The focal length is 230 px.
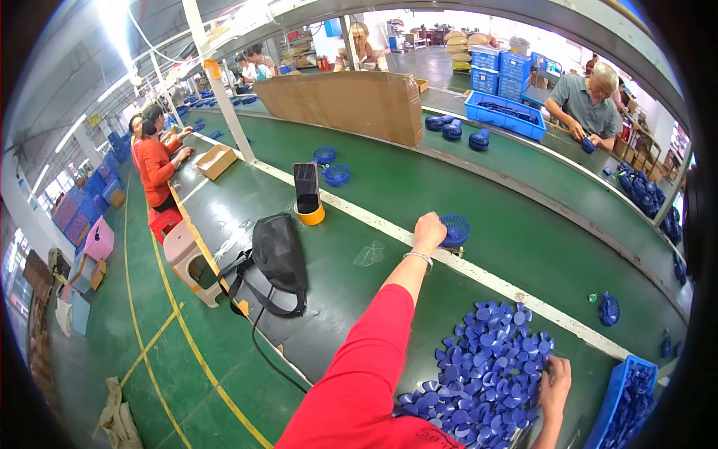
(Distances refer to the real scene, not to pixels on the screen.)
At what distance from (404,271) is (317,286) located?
243 millimetres

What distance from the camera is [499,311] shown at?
38.7cm

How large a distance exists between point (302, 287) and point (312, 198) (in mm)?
251

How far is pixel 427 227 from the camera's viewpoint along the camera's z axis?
1.607 ft

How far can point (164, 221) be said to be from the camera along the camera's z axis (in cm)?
131.3

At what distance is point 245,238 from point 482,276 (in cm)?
68.5

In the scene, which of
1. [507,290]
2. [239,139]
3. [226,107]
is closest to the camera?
[507,290]

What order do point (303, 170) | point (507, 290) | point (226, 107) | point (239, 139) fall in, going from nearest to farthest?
point (507, 290) < point (303, 170) < point (226, 107) < point (239, 139)

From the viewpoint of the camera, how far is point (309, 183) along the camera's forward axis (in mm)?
626

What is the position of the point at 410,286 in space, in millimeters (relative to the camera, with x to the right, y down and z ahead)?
(101, 107, 368)

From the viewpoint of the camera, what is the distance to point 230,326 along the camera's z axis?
116.2cm

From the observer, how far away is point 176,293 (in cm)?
135.1

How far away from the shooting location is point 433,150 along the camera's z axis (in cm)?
80.3

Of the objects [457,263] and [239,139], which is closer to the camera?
[457,263]

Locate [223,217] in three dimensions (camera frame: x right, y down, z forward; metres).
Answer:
(-0.482, -0.022, 0.779)

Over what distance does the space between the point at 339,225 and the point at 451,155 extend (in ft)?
1.593

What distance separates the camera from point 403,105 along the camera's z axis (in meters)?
0.660

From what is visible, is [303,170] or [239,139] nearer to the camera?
[303,170]

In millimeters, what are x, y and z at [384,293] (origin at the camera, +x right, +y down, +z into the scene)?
(53, 112, 350)

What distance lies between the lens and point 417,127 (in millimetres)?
732

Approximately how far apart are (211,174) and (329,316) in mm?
909

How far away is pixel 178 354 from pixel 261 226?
132.3 centimetres
